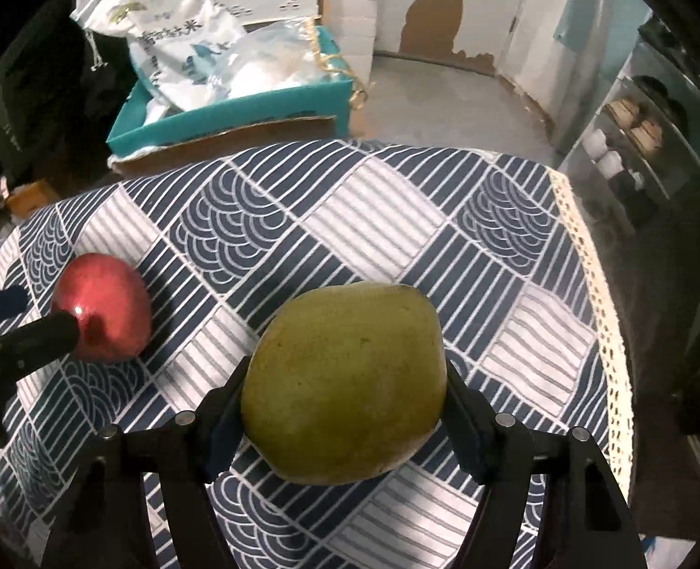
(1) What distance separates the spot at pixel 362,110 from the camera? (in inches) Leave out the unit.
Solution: 34
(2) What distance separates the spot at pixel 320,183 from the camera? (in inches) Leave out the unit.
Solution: 7
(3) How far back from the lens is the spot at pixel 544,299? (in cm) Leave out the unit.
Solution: 17
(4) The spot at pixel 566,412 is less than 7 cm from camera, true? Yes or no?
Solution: No.
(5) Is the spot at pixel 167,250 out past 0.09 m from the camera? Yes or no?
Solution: Yes.
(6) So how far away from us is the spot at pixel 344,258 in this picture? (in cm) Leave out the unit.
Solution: 18
